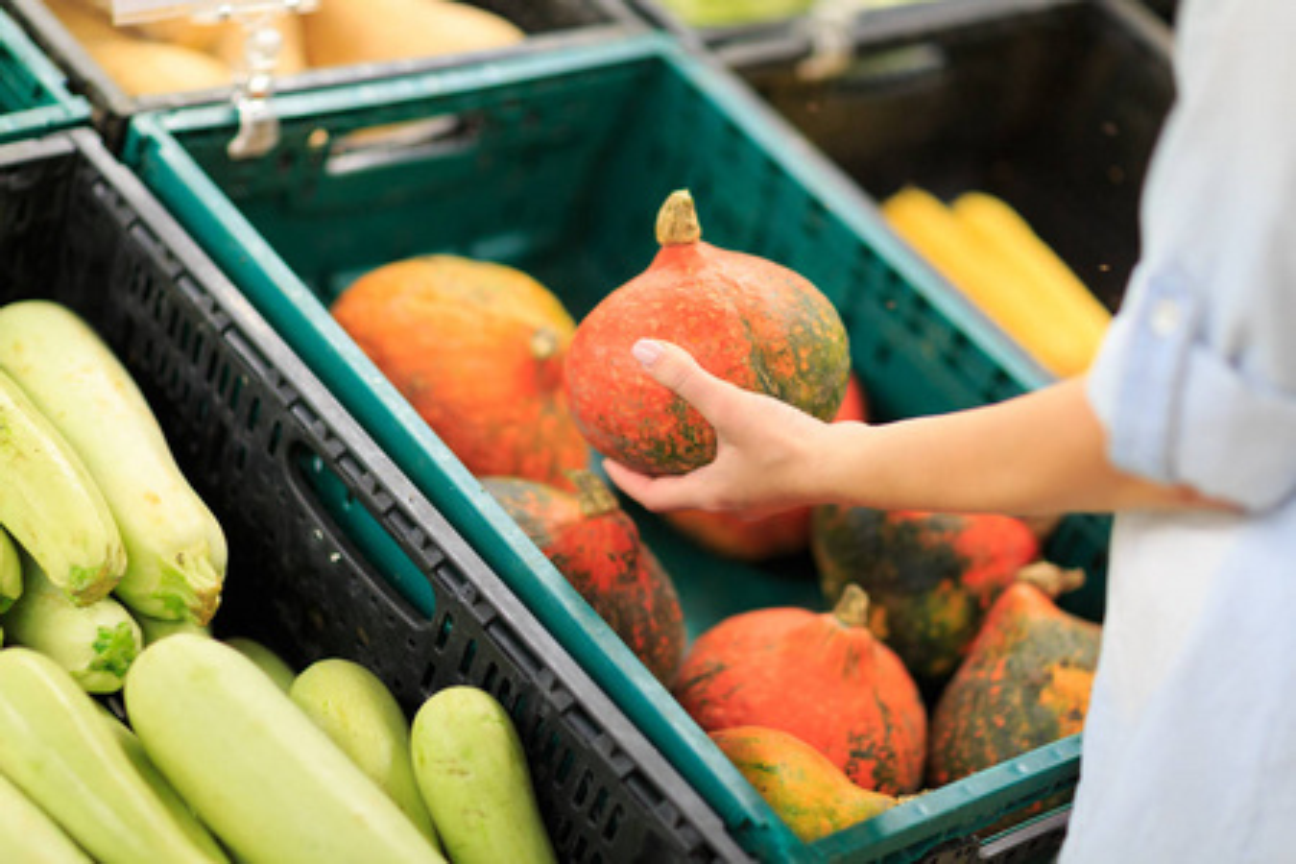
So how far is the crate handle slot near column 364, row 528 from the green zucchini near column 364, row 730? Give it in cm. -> 11.4
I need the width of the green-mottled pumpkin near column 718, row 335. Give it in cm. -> 13.2
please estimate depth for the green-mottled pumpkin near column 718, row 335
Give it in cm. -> 103.2
